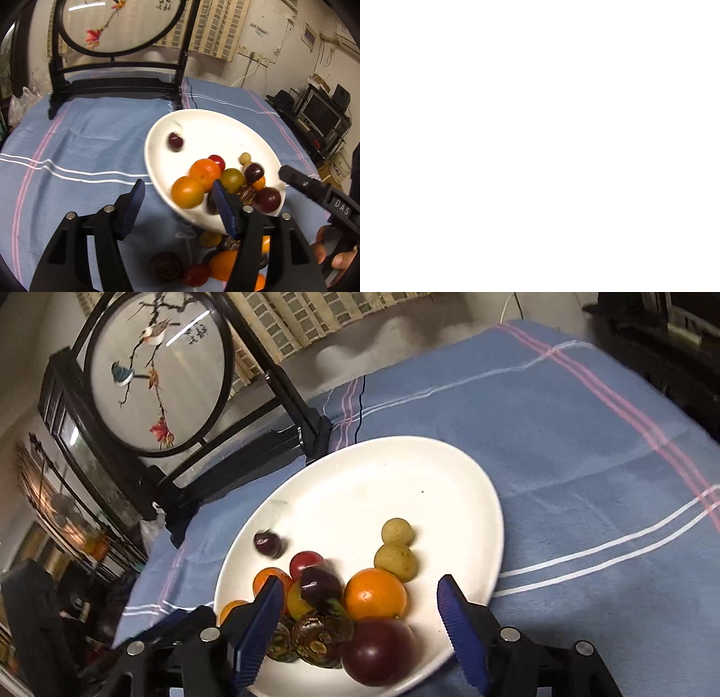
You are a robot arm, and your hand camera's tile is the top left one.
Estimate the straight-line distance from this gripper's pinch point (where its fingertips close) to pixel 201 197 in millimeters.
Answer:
41

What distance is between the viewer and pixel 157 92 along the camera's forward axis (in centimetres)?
33.4

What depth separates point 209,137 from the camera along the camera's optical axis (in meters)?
0.275

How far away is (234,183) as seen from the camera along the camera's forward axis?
16.7cm

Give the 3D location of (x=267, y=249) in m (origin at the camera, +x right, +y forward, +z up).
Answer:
(0.103, 0.102, -0.118)

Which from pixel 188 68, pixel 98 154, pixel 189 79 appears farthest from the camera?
pixel 188 68

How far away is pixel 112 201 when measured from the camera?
15.5 cm

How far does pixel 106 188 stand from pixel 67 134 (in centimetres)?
14.1

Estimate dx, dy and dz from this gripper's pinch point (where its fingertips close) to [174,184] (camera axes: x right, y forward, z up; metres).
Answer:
(-0.004, 0.019, -0.007)

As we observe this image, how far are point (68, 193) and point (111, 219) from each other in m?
0.140

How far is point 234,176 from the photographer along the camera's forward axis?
0.170 metres

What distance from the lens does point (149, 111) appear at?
1.021ft

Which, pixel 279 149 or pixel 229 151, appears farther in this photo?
pixel 279 149

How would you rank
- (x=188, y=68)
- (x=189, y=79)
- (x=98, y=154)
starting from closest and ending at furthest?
(x=98, y=154) < (x=189, y=79) < (x=188, y=68)

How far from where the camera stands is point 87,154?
7.63 inches

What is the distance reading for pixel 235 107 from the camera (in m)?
0.425

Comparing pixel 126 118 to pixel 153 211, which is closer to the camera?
pixel 153 211

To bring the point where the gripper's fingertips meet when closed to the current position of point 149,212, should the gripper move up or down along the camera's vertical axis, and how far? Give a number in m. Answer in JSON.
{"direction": "down", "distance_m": 0.046}

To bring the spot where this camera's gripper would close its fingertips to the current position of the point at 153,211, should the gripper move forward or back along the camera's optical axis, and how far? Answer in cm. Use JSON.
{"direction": "forward", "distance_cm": 2.8}

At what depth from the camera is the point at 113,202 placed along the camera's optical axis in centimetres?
15.4

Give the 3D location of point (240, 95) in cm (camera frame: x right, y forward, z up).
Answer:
(27.1, 52.4, 22.6)

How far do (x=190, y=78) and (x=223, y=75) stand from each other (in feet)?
2.005

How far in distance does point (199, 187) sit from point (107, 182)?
0.123m

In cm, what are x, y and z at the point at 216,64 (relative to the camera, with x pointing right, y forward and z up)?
(29.5, 88.9, 63.6)

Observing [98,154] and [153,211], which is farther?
[98,154]

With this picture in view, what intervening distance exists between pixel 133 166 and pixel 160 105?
0.196 m

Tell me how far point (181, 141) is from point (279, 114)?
1.163 metres
